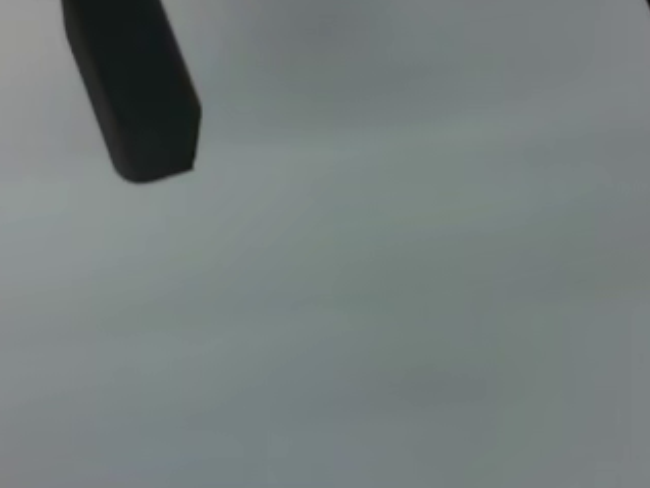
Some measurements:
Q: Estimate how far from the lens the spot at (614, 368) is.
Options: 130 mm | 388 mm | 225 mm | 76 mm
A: 225 mm
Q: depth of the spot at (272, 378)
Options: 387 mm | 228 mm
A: 228 mm
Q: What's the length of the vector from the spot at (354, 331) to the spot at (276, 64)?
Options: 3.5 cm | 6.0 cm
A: 6.0 cm
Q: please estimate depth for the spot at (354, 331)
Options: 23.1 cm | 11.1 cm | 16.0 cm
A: 23.1 cm
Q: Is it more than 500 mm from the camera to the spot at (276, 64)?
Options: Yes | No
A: No
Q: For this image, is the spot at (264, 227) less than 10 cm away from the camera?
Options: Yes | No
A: No
